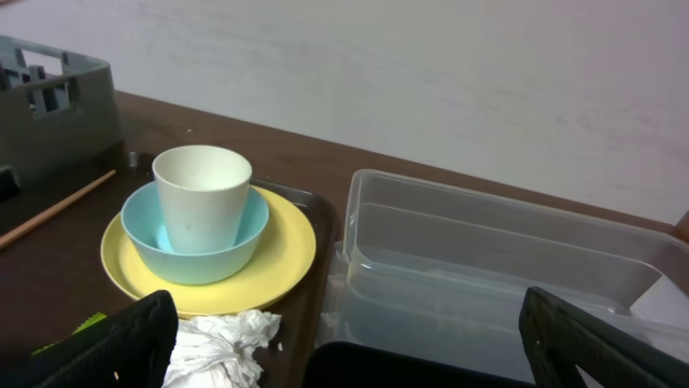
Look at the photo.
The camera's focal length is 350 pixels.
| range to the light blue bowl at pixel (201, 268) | 0.276 m |
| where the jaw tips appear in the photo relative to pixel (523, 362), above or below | above |
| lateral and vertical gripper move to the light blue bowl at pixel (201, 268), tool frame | left: 0.112 m, then down: 0.098 m |
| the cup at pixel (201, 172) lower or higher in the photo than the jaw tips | higher |
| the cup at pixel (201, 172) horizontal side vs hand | left |
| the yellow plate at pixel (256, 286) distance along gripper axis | 0.162 m |
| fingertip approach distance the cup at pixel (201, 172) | 0.212 m |
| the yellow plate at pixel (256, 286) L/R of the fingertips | left |
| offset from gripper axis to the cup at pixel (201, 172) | left: 0.123 m, then down: 0.040 m |
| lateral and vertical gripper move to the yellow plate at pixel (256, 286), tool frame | left: 0.072 m, then down: 0.122 m |
